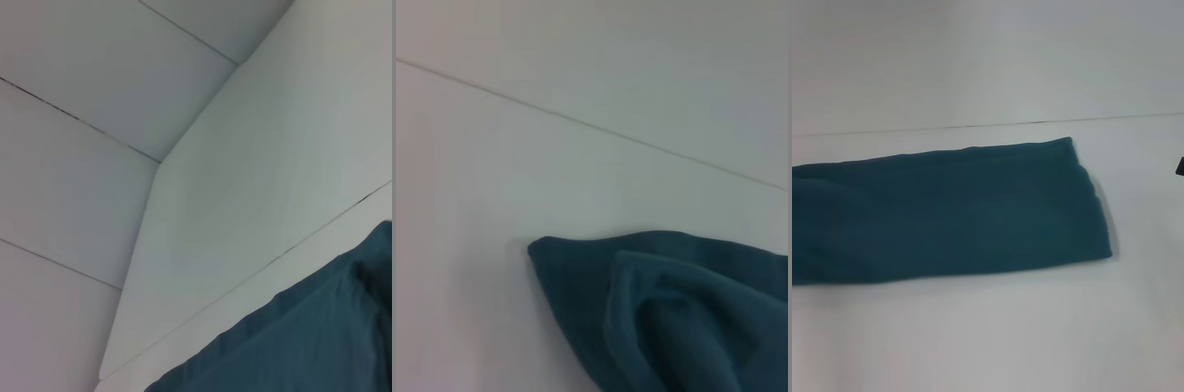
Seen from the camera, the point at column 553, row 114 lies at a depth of 33 cm.
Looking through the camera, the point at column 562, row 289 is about 25 cm away.
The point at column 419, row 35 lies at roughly 32 cm from the camera.
